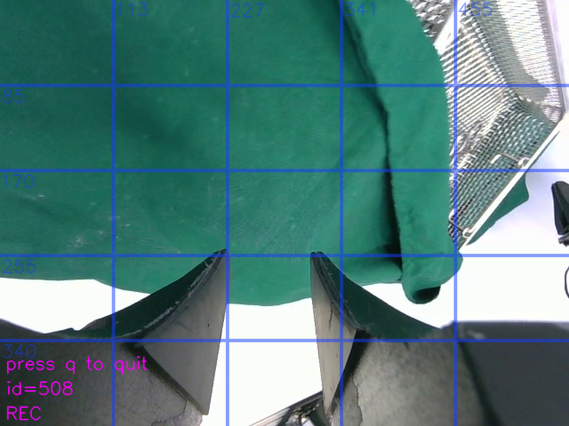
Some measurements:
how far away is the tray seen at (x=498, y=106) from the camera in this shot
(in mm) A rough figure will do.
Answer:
428 millimetres
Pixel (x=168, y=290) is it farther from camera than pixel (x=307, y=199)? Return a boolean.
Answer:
False
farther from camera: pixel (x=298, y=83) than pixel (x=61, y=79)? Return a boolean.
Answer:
True
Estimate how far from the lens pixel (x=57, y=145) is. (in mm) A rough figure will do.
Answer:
162 millimetres
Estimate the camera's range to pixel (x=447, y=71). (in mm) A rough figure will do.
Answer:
323 millimetres
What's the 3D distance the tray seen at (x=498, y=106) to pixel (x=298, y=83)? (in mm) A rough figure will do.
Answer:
360 millimetres
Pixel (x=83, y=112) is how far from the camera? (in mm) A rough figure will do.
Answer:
159 millimetres
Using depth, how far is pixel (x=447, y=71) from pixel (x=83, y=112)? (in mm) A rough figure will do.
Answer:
308 millimetres
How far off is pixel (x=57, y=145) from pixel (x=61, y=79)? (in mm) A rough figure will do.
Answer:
31 millimetres
